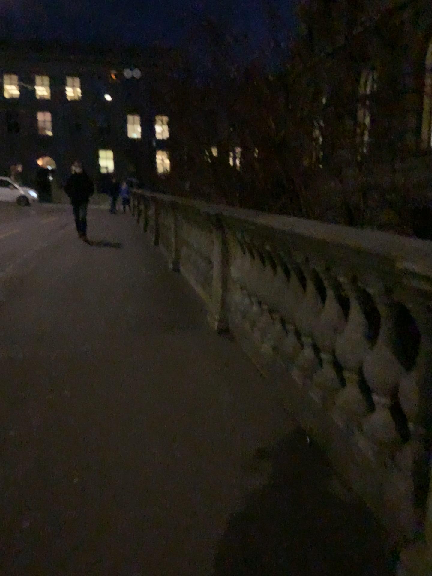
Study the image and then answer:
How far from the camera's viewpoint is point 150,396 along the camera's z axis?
309cm

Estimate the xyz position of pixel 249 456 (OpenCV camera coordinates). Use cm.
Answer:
(17, 86, 238)

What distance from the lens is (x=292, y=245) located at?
2.58m

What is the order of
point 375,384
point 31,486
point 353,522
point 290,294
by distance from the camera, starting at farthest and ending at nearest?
point 290,294 → point 31,486 → point 375,384 → point 353,522

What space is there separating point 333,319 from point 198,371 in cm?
137

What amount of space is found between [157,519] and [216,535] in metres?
0.26

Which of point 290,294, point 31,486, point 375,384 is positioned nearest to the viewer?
point 375,384

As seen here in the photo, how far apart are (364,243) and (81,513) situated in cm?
159

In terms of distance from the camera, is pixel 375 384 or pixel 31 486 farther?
pixel 31 486

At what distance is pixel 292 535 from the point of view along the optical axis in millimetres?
1832

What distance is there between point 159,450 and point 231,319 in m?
1.82

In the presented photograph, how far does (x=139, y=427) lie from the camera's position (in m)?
2.70

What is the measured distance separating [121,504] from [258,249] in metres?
1.94

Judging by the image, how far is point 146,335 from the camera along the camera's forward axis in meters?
4.29

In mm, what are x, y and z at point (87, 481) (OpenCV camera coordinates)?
(-583, 915, 2209)

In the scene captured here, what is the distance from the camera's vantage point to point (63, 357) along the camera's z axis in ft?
12.5

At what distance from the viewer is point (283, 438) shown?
98.2 inches

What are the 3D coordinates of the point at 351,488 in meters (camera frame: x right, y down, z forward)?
(0.57, 0.86, 2.01)

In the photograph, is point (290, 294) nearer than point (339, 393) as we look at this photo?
No

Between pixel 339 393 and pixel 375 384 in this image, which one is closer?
pixel 375 384

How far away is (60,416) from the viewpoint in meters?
2.84

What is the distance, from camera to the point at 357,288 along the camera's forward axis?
209cm

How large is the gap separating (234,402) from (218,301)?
5.33ft
